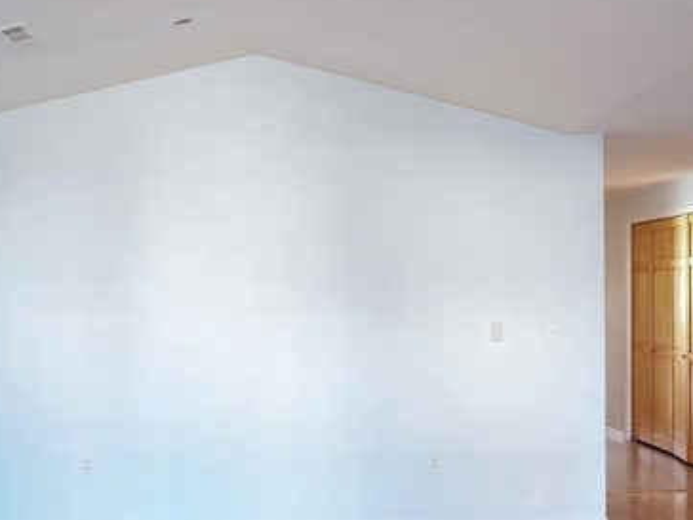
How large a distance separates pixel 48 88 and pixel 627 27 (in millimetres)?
3051

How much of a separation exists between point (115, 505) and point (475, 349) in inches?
96.4

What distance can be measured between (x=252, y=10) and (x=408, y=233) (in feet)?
5.49

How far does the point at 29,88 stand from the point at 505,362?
3292 mm

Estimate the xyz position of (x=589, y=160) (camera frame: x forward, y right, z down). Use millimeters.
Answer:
(4633, 1513, -617)

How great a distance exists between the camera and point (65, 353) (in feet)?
14.0

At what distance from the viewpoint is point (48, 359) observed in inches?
168

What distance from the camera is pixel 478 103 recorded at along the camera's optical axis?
442 centimetres

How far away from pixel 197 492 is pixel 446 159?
103 inches

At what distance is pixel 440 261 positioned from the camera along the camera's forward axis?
4.55 meters

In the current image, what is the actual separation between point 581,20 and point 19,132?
3268 millimetres

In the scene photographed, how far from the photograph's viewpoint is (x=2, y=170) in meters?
4.30

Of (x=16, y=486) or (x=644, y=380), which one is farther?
(x=644, y=380)

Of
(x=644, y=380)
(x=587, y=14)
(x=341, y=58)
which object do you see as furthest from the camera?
(x=644, y=380)

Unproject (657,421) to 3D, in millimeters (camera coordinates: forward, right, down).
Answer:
(6958, 2939, 1545)

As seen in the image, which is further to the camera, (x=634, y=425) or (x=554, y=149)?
(x=634, y=425)

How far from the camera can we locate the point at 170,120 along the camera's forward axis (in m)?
4.41

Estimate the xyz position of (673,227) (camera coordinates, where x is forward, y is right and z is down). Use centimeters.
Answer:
(668, 292, -28)

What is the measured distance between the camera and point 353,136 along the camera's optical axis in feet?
14.8

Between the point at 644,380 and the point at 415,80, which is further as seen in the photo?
the point at 644,380

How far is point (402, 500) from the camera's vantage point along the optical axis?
4.43 metres

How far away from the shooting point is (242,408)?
438cm

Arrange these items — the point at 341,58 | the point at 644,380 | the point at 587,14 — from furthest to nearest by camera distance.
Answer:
the point at 644,380
the point at 341,58
the point at 587,14
